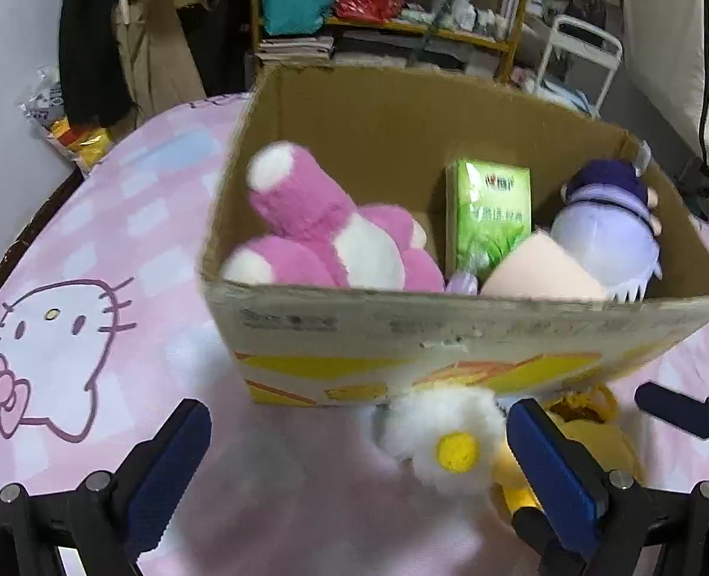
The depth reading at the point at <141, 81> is seventy-four centimetres.
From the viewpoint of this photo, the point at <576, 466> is seven centimetres away.
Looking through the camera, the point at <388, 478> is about sixteen centimetres away.
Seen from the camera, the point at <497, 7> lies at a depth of eighty-one centimetres.
